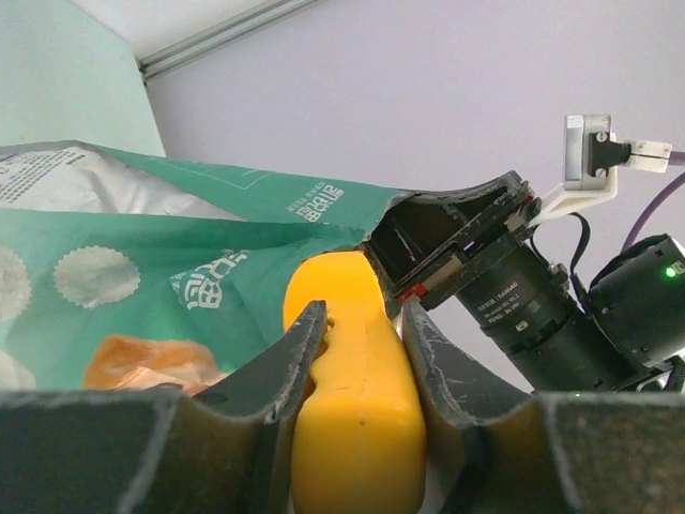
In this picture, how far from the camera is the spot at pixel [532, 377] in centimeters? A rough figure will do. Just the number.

29

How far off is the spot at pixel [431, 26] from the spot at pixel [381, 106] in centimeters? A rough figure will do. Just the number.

17

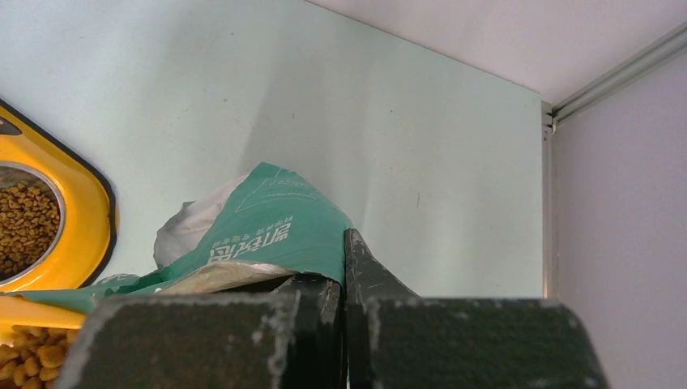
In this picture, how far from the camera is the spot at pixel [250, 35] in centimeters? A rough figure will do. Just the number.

58

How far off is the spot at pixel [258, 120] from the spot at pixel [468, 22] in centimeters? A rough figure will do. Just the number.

41

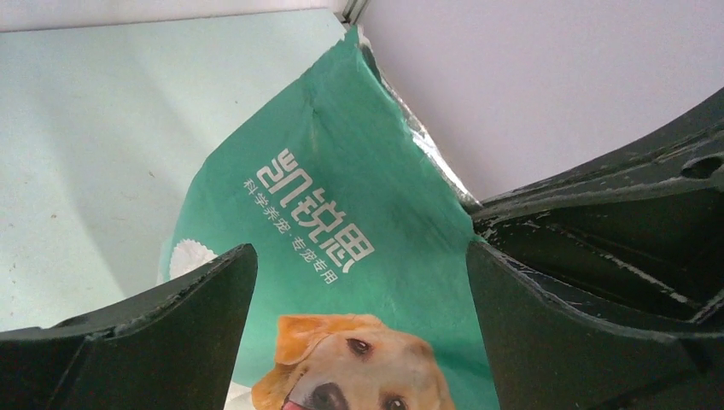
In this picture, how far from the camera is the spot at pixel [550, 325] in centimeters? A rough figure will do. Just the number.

8

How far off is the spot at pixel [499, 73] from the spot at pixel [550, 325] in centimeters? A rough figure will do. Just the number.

67

